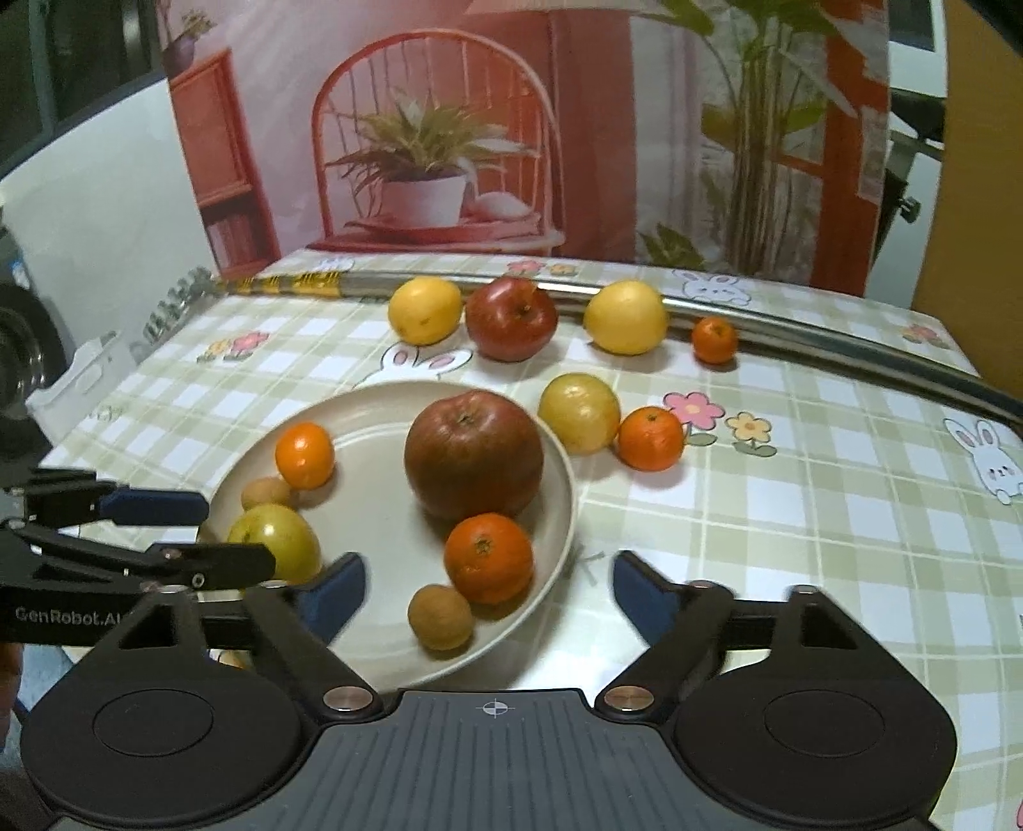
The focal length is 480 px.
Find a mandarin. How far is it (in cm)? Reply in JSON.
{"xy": [651, 438], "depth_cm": 24.8}
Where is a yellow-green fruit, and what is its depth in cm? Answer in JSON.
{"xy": [579, 413], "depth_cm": 25.6}
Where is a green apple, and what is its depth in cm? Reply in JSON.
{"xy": [277, 541], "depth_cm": 19.0}
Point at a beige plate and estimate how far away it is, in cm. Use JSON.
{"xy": [378, 512], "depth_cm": 24.9}
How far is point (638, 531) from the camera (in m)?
0.23
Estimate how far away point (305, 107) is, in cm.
60.9
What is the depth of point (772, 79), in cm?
42.4
